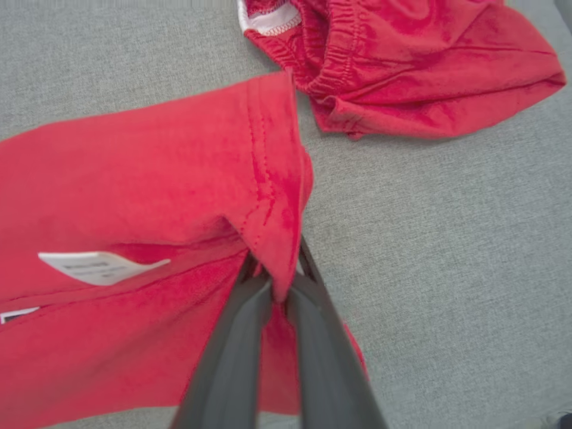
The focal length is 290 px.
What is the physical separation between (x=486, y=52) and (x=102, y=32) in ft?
0.81

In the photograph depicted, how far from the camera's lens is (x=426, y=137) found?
0.592 feet

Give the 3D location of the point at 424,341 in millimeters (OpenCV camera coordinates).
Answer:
(82, 75, 177)

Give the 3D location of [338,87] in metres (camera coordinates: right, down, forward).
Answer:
(0.029, -0.071, 0.164)

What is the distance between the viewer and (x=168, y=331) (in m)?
0.16

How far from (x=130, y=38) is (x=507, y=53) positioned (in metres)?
0.24

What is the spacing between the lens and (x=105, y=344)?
0.494 ft

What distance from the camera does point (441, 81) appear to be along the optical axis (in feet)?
0.55

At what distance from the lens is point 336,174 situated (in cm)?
18.7

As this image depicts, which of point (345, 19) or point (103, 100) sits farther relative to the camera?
point (103, 100)

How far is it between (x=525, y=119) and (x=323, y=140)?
0.14m

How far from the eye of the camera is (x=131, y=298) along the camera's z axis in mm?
156

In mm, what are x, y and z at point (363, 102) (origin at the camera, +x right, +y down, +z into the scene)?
(46, -66, 176)

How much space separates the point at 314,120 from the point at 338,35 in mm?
52

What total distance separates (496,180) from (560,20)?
0.506 ft

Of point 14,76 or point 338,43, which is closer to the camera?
point 338,43

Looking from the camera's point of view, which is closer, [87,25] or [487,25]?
[487,25]

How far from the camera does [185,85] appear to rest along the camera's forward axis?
0.614 ft

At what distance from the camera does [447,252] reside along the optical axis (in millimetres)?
187

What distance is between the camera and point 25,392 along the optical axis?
0.15 metres

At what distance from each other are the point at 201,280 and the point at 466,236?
0.537 feet
